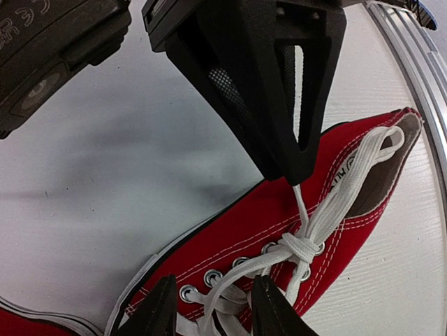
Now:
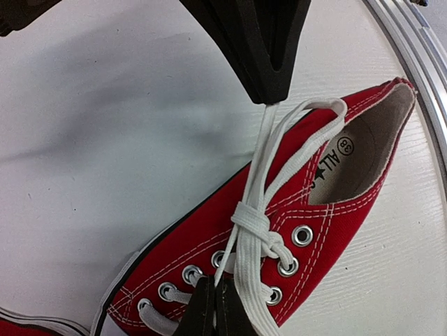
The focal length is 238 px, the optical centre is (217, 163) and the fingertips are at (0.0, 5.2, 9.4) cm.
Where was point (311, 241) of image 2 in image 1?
[323, 251]
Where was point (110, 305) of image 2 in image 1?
[128, 305]
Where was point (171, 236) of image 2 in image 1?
[193, 242]
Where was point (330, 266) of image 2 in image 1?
[337, 275]
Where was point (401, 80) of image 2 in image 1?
[410, 110]
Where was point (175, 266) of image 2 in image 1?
[197, 270]
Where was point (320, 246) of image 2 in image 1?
[331, 256]
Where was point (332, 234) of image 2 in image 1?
[341, 246]
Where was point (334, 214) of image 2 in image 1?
[345, 228]
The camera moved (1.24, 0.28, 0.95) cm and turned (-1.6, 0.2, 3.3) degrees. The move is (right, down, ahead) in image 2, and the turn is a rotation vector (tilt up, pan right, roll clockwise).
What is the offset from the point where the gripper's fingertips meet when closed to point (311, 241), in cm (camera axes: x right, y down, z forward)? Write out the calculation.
In image 1: (323, 251)
Lens distortion: too large to triangulate
Depth by eye ≈ 9.7 cm
Right of the camera ≈ 4.2 cm
Down from the camera ≈ 3.5 cm
Offset = (right, down, depth) - fingertips = (4.2, 3.5, 9.7) - (0.0, 5.2, 9.4) = (4.2, -1.7, 0.3) cm
Between the fingers? maybe
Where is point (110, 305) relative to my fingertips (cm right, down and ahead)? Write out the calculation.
In image 1: (128, 305)
Lens distortion: too large to triangulate
Depth by eye ≈ 10.5 cm
Right of the camera ≈ -5.9 cm
Down from the camera ≈ 7.7 cm
Offset = (right, down, depth) - fingertips = (-5.9, 7.7, 10.5) - (0.0, 5.2, 9.4) = (-5.9, 2.5, 1.1) cm
Between the fingers? no
